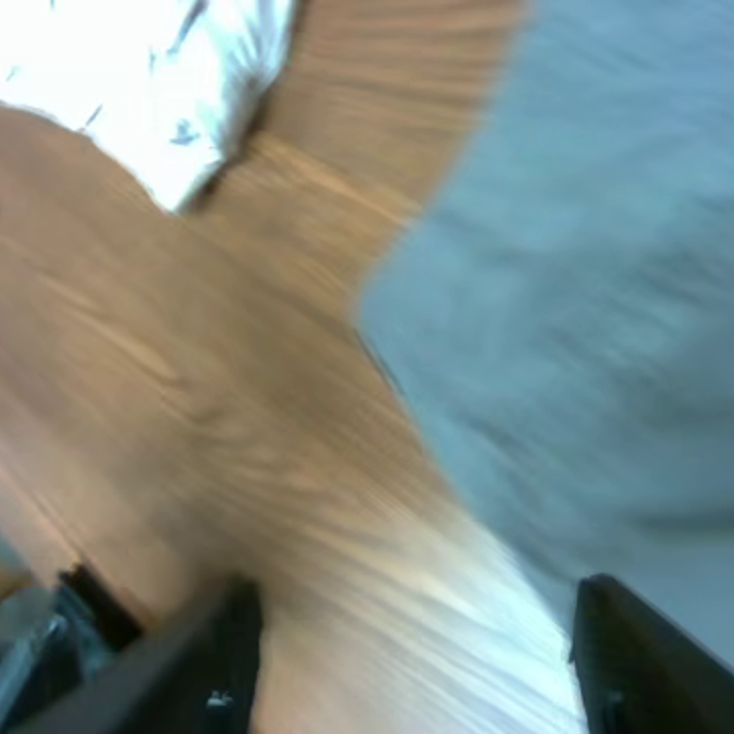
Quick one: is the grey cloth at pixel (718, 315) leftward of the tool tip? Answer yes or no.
No
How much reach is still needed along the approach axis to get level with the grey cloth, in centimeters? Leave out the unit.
16.5
